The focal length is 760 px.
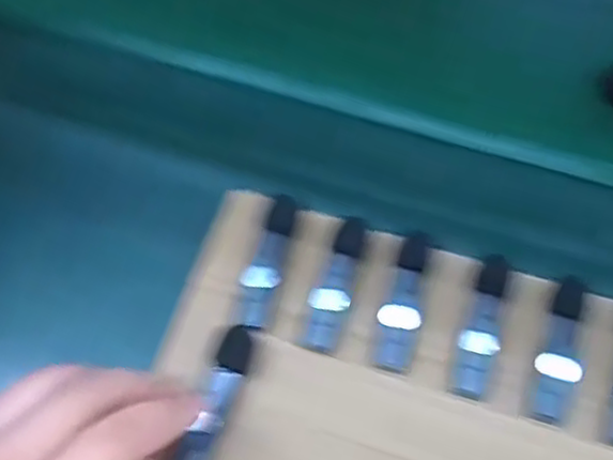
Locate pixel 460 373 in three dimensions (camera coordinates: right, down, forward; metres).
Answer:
(0.067, 0.062, 0.327)

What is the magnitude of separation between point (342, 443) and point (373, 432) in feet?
0.046

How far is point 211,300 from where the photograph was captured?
0.347m

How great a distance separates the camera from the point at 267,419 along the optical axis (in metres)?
0.327

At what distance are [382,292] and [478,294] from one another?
43mm

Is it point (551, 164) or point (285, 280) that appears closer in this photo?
point (285, 280)

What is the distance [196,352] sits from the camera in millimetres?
337

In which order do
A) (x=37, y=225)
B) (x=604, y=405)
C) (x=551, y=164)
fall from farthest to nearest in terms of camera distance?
1. (x=37, y=225)
2. (x=551, y=164)
3. (x=604, y=405)

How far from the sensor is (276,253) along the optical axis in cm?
34.6

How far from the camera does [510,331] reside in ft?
1.078

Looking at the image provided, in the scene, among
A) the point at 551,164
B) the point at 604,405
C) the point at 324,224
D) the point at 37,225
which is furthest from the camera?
the point at 37,225

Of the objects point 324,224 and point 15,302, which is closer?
point 324,224

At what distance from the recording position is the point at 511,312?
332mm

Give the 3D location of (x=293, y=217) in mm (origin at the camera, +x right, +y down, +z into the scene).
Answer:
(-6, -6, 352)

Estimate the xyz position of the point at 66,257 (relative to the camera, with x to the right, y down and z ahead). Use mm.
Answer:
(-167, 19, 525)

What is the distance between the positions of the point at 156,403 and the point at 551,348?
6.58 inches

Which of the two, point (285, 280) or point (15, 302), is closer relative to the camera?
point (285, 280)

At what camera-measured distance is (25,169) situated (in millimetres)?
485

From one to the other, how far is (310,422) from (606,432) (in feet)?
0.403

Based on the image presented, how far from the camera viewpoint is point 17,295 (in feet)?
1.652

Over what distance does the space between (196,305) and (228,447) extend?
6.8cm

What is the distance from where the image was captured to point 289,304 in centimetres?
33.9

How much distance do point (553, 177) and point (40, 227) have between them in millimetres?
327
